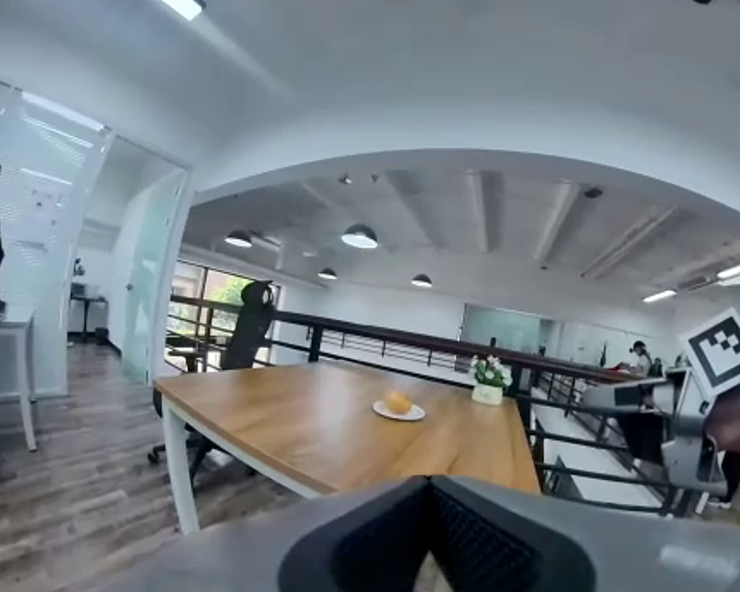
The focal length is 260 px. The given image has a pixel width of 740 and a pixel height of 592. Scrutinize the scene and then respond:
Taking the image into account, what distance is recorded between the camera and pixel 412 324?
662.9 cm

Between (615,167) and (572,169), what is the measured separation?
252 mm

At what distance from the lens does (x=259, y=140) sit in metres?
2.469

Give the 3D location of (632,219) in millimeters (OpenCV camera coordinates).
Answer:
(4084, -1456, 2909)

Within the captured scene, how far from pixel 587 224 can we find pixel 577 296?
85.38 inches

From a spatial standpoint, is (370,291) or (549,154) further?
(370,291)

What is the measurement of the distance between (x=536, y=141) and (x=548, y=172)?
20.9 cm

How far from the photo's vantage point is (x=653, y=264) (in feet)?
11.297

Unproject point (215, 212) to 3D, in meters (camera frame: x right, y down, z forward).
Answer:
(-3.430, -1.911, 5.548)

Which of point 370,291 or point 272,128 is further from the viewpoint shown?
point 370,291

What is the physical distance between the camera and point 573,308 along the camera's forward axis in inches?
196.01

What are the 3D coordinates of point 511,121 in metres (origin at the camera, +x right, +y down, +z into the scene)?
(0.822, -1.130, 1.354)

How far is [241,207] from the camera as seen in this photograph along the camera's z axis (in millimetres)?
5865

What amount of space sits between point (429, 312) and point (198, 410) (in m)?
6.289

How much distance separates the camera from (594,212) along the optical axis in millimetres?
3267

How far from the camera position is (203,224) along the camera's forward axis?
213.75 inches

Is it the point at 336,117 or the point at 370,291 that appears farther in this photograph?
the point at 370,291

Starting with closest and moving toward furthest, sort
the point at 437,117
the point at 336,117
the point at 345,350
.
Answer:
the point at 437,117
the point at 336,117
the point at 345,350

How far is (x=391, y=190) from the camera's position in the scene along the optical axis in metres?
4.665

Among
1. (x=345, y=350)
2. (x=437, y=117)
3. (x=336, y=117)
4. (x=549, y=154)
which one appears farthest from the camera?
(x=345, y=350)

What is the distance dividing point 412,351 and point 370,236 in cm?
418.9

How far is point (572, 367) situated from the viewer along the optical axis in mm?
1025

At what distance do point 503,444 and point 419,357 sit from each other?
21.152 feet
